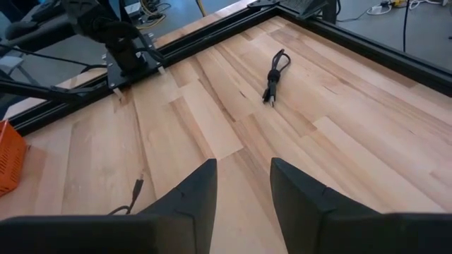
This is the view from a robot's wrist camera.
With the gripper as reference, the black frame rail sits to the right.
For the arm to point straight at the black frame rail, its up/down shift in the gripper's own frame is 1.8 cm up.
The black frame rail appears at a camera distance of 30.4 cm.
